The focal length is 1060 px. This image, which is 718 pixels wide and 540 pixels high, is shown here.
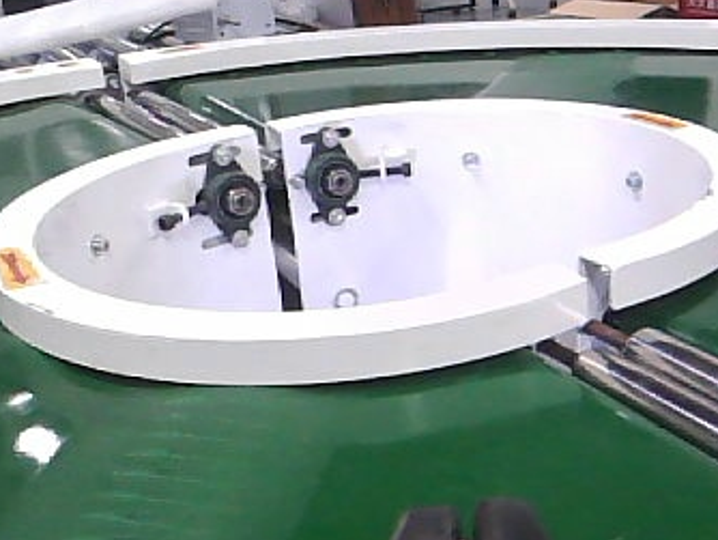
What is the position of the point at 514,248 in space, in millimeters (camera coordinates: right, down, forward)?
(171, -24, 1156)

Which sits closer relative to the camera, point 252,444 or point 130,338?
point 252,444

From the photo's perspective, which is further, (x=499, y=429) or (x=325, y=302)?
(x=325, y=302)

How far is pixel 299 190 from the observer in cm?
116.3

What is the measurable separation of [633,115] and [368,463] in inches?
24.40

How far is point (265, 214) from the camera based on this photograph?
3.733 ft

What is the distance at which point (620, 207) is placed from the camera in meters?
1.07

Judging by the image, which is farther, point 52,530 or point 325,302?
point 325,302

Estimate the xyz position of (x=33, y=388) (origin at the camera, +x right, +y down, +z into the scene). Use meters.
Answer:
(-0.205, 0.076, 0.697)

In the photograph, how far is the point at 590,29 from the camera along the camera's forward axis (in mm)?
1640

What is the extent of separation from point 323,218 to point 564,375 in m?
0.57

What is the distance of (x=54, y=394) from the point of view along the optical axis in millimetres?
684

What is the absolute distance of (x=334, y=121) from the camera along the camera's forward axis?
116.4 cm

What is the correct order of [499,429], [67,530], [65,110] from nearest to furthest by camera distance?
[67,530], [499,429], [65,110]

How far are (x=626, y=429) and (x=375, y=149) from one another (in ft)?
2.12

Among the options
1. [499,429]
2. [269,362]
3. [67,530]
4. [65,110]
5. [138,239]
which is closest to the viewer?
[67,530]

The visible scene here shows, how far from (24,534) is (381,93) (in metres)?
1.01

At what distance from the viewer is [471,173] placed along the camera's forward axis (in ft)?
3.85

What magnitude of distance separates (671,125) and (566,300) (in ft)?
1.36

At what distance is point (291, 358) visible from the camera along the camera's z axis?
2.123 ft

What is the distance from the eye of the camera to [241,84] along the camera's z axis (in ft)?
5.14

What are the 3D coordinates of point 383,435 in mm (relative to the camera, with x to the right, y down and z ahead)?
(14, 93, 596)

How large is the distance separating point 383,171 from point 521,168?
151 millimetres
